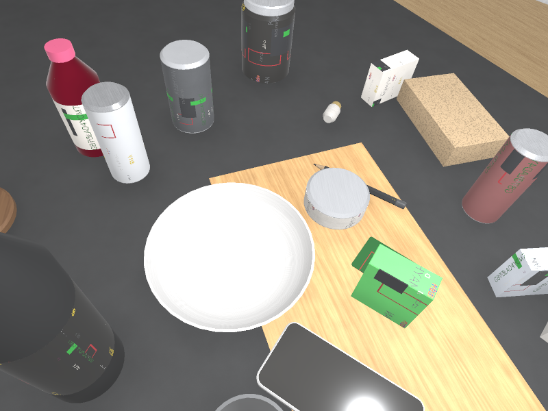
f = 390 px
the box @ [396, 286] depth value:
39.6 cm
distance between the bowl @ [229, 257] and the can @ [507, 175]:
35.0 cm
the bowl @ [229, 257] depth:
47.9 cm
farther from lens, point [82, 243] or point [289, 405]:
point [82, 243]
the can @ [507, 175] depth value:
46.6 cm
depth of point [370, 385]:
39.8 cm
